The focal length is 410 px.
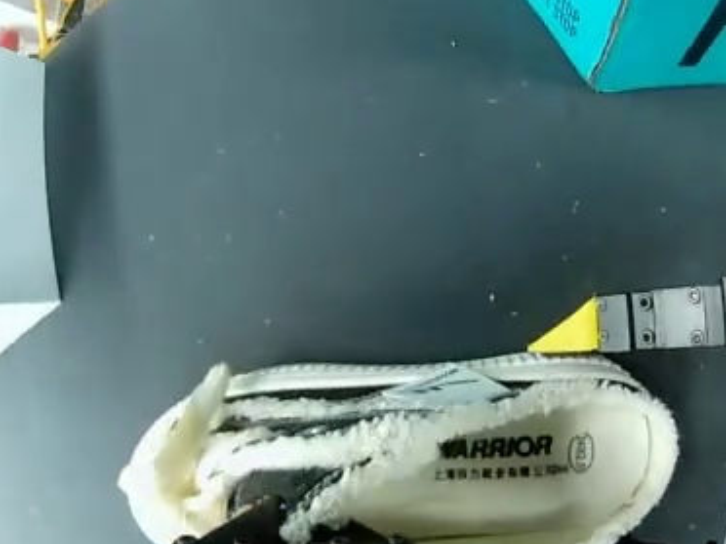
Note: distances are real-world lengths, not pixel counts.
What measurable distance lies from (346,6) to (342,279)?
170 millimetres

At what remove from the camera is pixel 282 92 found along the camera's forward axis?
0.220m

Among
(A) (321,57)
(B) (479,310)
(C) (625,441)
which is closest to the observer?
(C) (625,441)

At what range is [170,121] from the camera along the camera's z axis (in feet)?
0.777

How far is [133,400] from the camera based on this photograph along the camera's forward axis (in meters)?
0.222

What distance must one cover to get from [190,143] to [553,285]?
215 mm

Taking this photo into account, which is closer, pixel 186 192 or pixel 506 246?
pixel 506 246

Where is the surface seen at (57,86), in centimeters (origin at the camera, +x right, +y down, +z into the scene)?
(-26.4, -19.2, 27.8)

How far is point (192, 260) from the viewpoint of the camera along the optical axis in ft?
0.727

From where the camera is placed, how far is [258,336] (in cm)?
20.8

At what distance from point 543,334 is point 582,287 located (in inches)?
1.17

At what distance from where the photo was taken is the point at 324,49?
8.53 inches

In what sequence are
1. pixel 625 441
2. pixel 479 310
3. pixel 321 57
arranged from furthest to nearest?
pixel 321 57 → pixel 479 310 → pixel 625 441

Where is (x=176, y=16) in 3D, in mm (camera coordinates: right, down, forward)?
(-127, -205, 250)

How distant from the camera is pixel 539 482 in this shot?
0.142 m

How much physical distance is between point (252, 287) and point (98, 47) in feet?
0.907

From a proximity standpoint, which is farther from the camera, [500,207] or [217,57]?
[217,57]

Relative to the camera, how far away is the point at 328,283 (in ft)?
0.665

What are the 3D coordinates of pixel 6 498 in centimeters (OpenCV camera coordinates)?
(-36.2, 21.8, 25.5)

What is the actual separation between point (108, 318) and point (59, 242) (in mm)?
86

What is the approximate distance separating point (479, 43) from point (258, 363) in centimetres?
21.3

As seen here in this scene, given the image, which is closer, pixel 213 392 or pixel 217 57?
pixel 213 392

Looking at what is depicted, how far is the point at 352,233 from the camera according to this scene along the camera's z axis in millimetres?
203
